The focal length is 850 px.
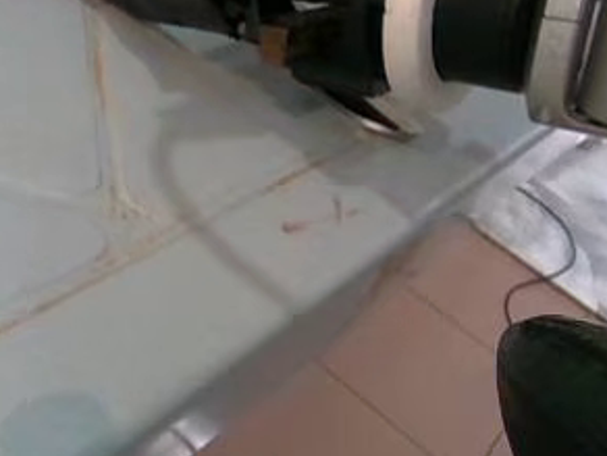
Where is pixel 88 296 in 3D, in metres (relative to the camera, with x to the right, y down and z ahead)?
(-0.044, 0.014, 0.168)

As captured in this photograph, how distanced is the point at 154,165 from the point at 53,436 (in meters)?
0.09

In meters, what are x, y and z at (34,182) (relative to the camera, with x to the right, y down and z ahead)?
(-0.062, -0.011, 0.187)

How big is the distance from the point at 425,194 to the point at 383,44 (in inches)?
1.74

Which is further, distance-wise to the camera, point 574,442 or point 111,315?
point 111,315

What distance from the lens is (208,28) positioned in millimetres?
252

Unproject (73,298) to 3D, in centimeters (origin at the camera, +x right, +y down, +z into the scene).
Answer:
(-4.7, 1.4, 16.5)

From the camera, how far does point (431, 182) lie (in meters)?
0.26

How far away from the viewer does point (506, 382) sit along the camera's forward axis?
103 mm

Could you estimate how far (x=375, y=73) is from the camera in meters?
0.24

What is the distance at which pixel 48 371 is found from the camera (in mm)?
149

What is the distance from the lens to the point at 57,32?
238mm

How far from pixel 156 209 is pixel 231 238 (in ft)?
0.06

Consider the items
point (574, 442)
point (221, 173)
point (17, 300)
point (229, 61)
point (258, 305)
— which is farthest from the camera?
point (229, 61)

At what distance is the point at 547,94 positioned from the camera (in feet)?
0.75

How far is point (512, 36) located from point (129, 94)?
10.2 centimetres

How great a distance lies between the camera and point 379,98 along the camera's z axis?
254 mm

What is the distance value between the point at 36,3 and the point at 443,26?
0.387 feet

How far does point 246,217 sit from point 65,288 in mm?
57

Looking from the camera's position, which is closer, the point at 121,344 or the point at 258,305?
the point at 121,344

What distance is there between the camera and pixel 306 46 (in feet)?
0.80

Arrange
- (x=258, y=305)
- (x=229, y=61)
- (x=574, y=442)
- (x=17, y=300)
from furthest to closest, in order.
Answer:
(x=229, y=61) > (x=258, y=305) > (x=17, y=300) > (x=574, y=442)
